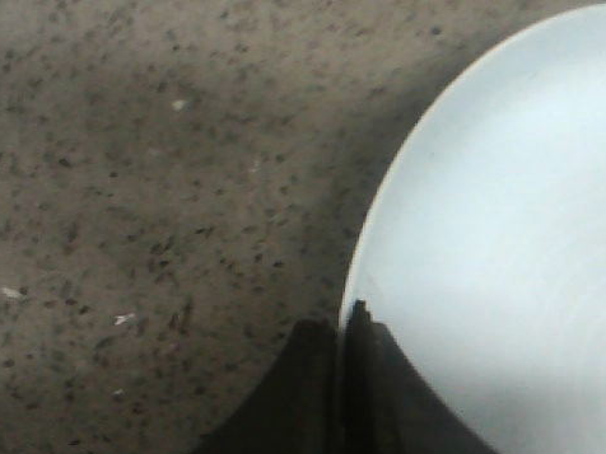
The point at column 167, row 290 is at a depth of 0.147 metres.
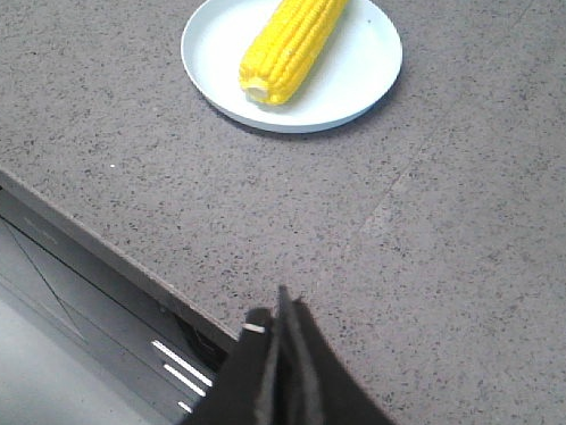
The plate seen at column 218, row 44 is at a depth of 0.485 metres.
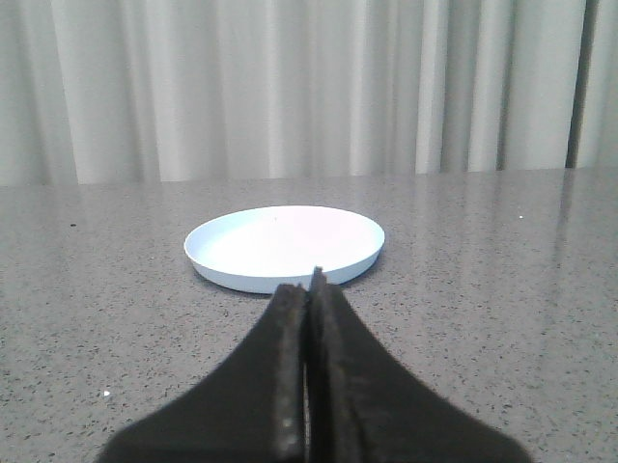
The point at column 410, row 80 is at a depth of 0.739 metres.
